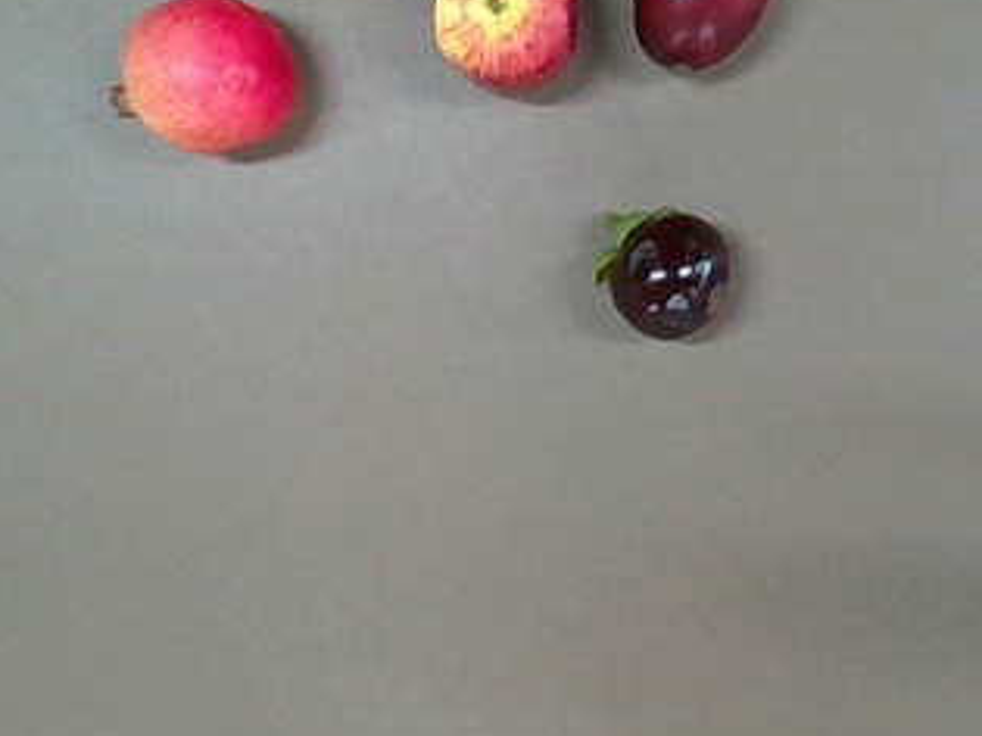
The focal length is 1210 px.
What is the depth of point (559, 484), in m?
0.63
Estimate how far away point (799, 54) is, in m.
0.60
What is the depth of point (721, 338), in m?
0.62
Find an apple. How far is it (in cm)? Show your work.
Pixel: (506, 4)
Opposite edges: (434, 12), (575, 12)
Size in the image = 575 - 434 = 141 px
True size ≈ 6.3 cm
Distance = focal length · true size / size in the image = 1210 · 6.3 / 141 = 54.1 cm
